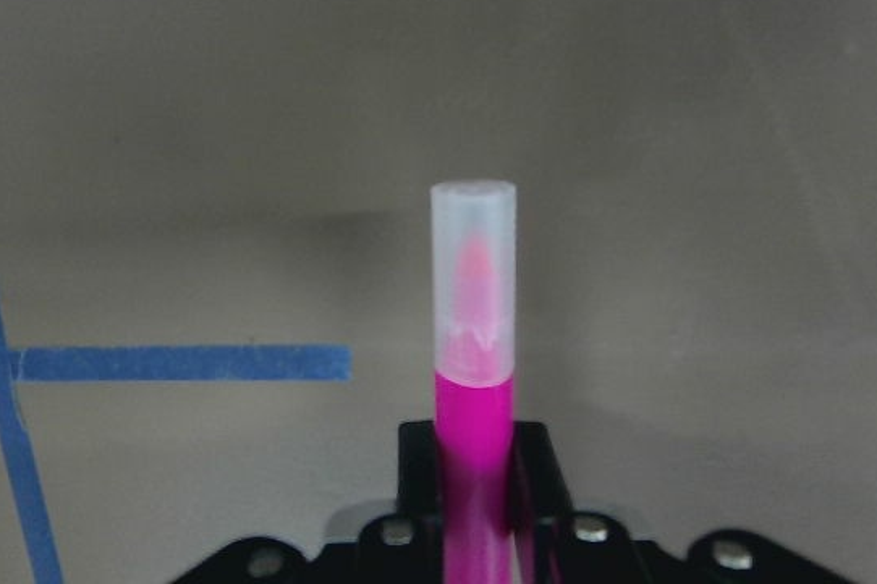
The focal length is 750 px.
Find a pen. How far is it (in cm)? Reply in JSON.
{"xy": [471, 212], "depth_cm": 13.8}
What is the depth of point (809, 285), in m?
0.167
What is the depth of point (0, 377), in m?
0.211
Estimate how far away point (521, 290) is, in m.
0.179
